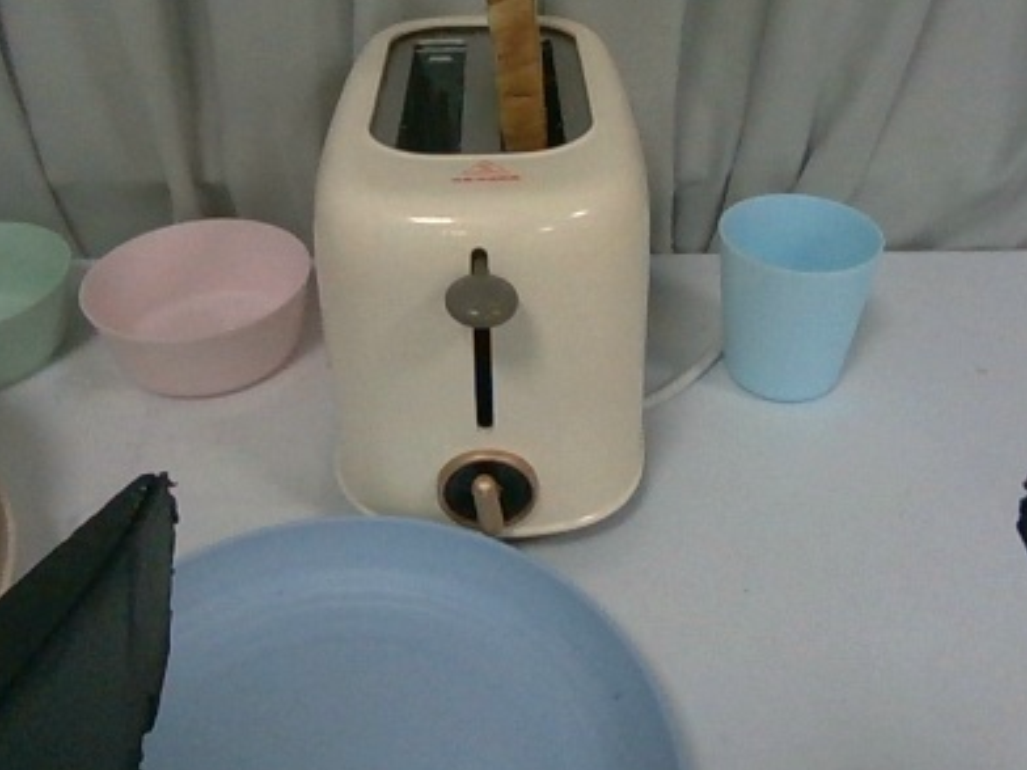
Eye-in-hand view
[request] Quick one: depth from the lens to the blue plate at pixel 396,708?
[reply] ~36.3 cm
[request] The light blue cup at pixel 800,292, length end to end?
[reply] ~10.2 cm
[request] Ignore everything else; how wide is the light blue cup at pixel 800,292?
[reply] ~6.6 cm
